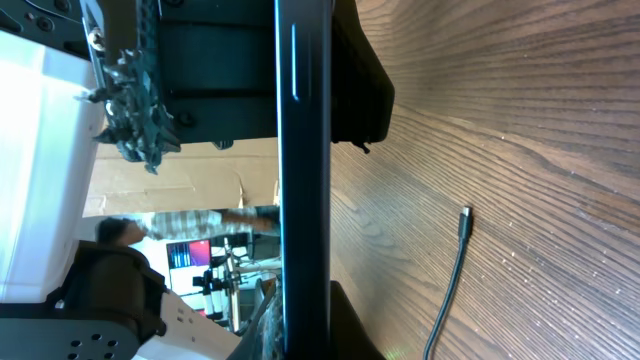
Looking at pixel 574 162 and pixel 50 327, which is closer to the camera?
pixel 574 162

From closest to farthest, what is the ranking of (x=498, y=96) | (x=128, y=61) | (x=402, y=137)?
1. (x=128, y=61)
2. (x=498, y=96)
3. (x=402, y=137)

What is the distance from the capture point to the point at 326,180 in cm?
6.0

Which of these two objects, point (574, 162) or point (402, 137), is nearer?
point (574, 162)

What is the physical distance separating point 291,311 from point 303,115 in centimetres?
3.7

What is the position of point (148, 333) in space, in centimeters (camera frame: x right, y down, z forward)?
(-14.1, 13.0, 27.0)

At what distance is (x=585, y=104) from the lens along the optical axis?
0.627ft

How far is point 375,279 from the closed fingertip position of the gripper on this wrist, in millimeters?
368

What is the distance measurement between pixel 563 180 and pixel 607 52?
7.6 centimetres

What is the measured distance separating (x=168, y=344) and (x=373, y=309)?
268mm

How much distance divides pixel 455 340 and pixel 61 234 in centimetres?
33.5

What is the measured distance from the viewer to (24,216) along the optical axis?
0.203 metres

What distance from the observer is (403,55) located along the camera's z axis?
1.162ft

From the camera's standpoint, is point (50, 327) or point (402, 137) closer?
point (50, 327)

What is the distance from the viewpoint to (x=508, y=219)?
24.4 cm

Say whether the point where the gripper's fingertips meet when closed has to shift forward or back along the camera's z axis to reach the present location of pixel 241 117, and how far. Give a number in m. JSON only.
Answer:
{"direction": "forward", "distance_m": 0.044}

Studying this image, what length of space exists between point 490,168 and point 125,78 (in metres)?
0.252

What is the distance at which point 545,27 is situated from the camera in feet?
0.690

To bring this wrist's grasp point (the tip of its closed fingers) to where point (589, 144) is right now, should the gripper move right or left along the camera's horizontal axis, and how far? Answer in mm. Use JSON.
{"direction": "right", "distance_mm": 162}

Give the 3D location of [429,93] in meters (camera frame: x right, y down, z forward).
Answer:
(0.111, -0.084, 0.319)

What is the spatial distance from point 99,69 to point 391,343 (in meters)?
0.422

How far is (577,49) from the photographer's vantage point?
0.635 ft

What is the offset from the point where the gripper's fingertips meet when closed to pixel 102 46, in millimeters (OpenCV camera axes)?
(-71, -79, 12)

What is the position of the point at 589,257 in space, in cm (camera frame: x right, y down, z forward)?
(16.5, 4.8, 19.4)

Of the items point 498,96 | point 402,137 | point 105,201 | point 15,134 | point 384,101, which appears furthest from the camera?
point 105,201

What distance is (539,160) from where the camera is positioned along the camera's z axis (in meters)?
0.219

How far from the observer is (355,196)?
48.3 cm
